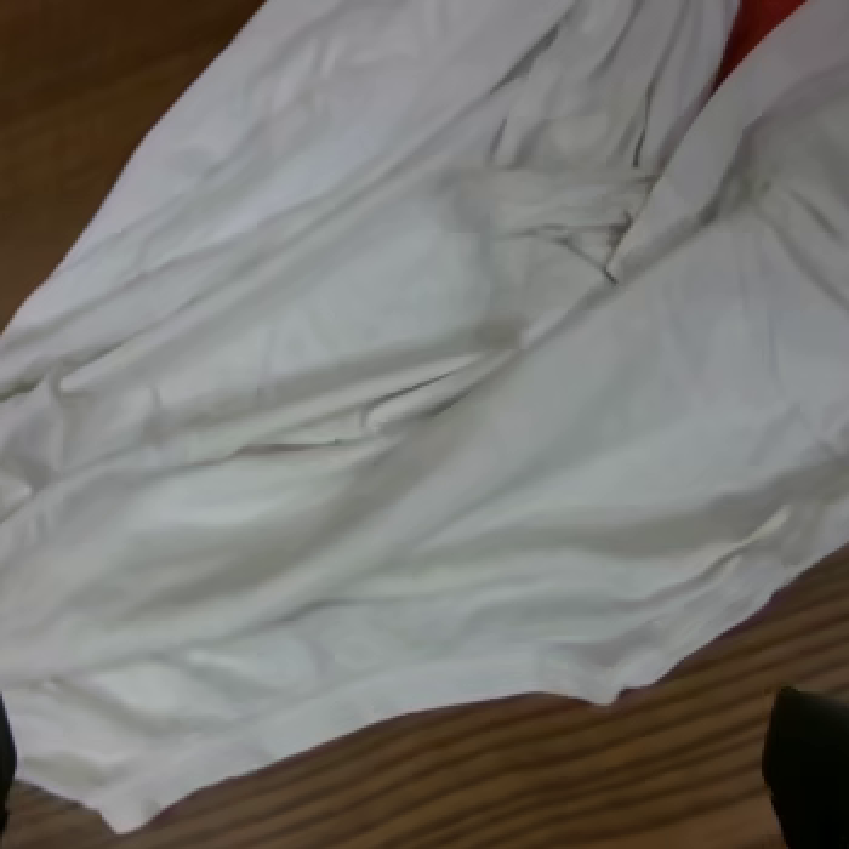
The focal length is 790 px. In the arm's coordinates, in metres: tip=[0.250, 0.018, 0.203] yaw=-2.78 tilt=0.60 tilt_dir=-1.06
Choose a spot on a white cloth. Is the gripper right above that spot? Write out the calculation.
White cloth: pixel (464, 377)
Spot straight below the gripper: (463, 617)
Offset right in the picture ≈ 0.001 m
Offset up in the picture ≈ 0.095 m
Picture right, in the arm's axes = (cos(yaw), sin(yaw)) = (cos(-2.78), sin(-2.78)) = (-0.935, -0.354)
Picture up, in the arm's axes = (-sin(yaw), cos(yaw)) = (0.354, -0.935)
Move = offset right * picture right + offset up * picture up = 0.001 * (-0.935, -0.354) + 0.095 * (0.354, -0.935) = (0.033, -0.089) m
New position = tip + move = (0.250, 0.018) + (0.033, -0.089) = (0.283, -0.071) m
Distance to move = sqrt(0.033^2 + (-0.089)^2) = 0.095 m
Lined up (within 0.02 m)? 0.095 >= 0.02, so no
